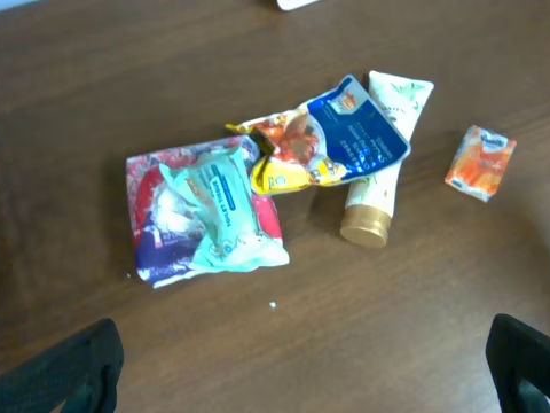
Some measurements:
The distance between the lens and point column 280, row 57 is 468 mm.
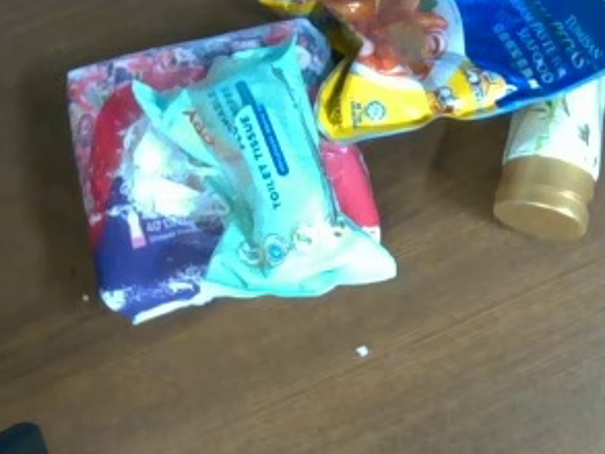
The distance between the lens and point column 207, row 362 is 361 mm.
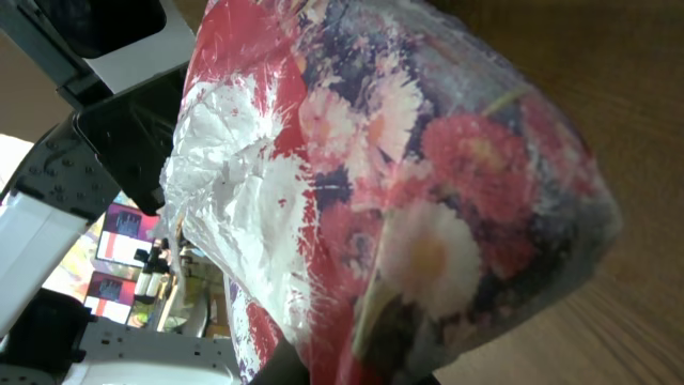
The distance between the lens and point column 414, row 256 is 70 mm.
